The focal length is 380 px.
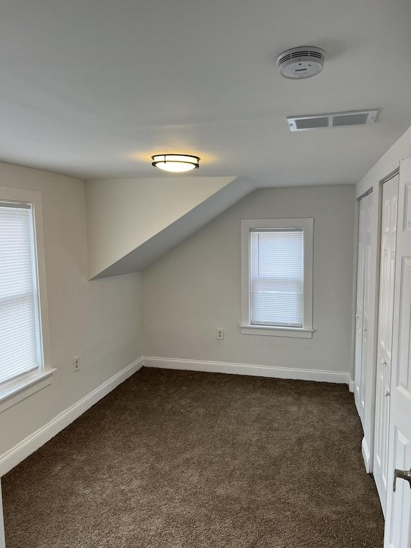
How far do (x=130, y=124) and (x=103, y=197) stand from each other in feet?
6.37

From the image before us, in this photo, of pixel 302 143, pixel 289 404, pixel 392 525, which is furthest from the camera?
pixel 289 404

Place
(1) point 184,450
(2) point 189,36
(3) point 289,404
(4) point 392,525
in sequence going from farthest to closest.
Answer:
1. (3) point 289,404
2. (1) point 184,450
3. (4) point 392,525
4. (2) point 189,36

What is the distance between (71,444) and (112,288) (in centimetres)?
156

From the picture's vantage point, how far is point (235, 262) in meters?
4.33

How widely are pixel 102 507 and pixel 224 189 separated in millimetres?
2491

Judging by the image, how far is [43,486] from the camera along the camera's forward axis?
251cm

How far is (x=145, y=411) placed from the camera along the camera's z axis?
3.59 metres

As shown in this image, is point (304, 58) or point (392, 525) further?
point (392, 525)

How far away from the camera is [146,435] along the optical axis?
317cm

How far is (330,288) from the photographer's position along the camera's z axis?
13.4 feet

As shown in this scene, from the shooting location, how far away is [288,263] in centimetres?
420

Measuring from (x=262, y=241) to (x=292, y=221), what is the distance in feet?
1.30

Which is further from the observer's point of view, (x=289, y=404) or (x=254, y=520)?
(x=289, y=404)

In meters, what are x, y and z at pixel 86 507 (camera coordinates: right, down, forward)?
(-0.72, 1.42, 2.32)

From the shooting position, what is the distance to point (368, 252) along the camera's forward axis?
9.82ft

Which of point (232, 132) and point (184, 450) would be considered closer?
point (232, 132)

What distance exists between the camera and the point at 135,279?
452cm

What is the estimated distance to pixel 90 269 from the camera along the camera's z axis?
359 cm

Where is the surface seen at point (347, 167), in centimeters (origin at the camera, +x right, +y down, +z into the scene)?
(106, -79, 284)

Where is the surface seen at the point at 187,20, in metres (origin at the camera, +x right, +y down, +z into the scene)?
(-0.04, -0.56, 0.84)

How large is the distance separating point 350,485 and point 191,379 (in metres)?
2.17

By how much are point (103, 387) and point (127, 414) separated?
19.6 inches
